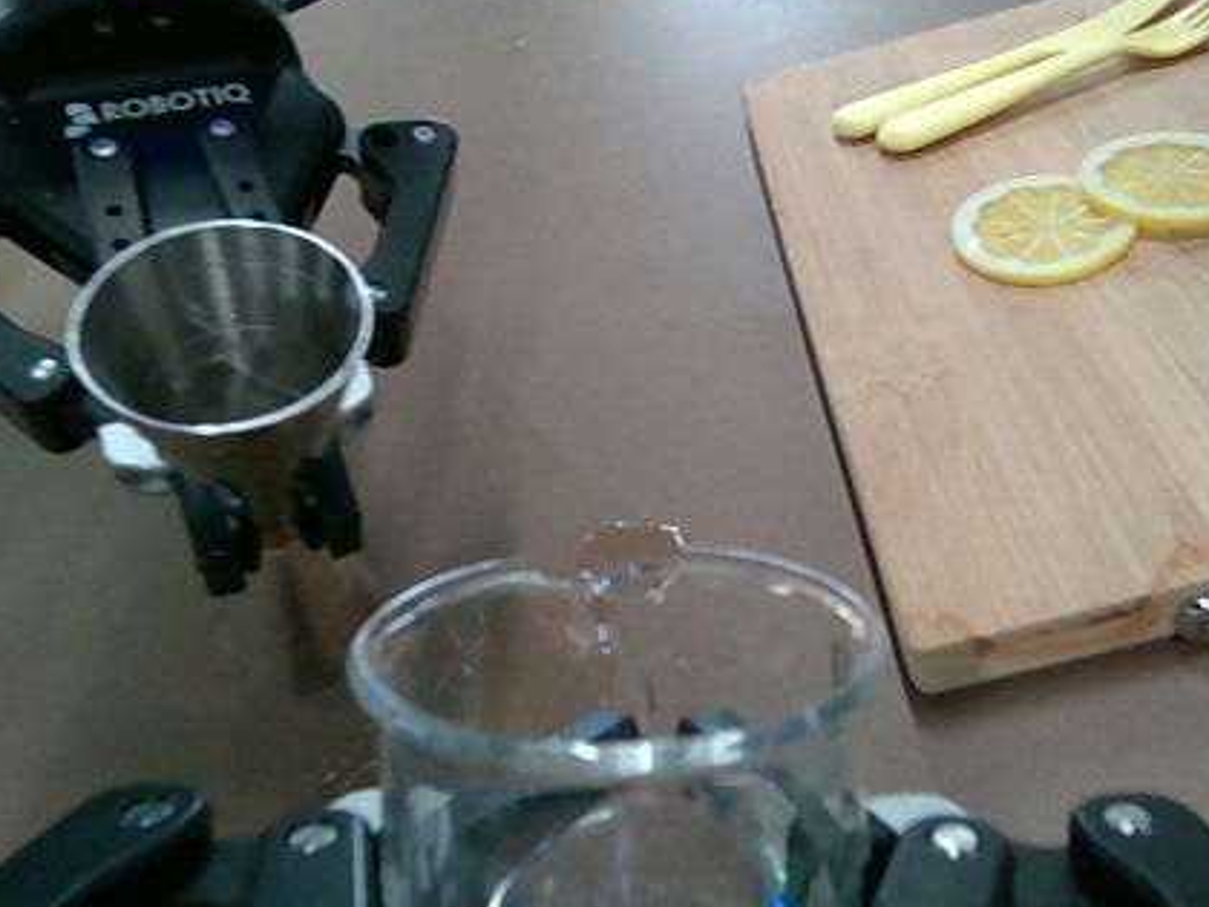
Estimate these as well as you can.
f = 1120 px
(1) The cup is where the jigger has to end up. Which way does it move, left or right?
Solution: Right
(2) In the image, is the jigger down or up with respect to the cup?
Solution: Up
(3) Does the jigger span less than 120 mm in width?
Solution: Yes
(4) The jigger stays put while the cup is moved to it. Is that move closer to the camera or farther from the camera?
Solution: Farther
